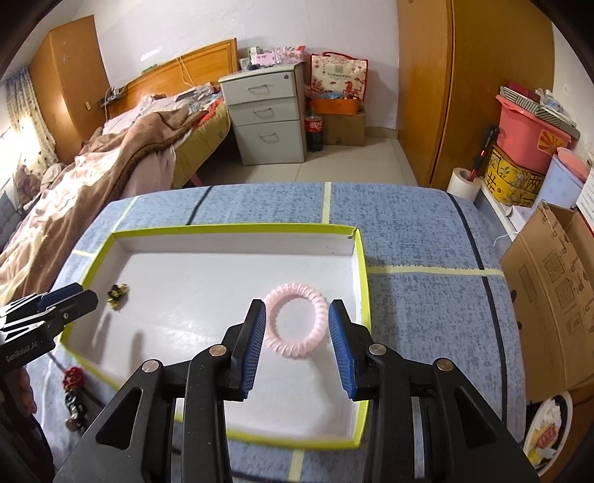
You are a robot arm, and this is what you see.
**I need the actual distance from the spot at pixel column 409, row 367 to the spot at pixel column 440, row 347, not the on-screen one.
(A) 5.2cm
(B) 8.9cm**
B

**I need the actual distance from the spot at pixel column 139, row 105 to the spot at pixel column 251, row 106, not the on-screen one.
(A) 26.1cm
(B) 12.8cm
(C) 108.8cm
(D) 53.3cm**
C

**I need the actual distance from the spot at pixel column 383, row 167 to the spot at pixel column 242, row 208, not the on-screen one.
(A) 83.6cm
(B) 117.2cm**
B

**What's nearer the camera in this picture, the spot at pixel column 409, row 367 or the spot at pixel column 139, row 105?
(A) the spot at pixel column 139, row 105
(B) the spot at pixel column 409, row 367**
B

**Which is nearer in depth, the spot at pixel column 440, row 347 or the spot at pixel column 136, row 320?
(A) the spot at pixel column 440, row 347
(B) the spot at pixel column 136, row 320**
A

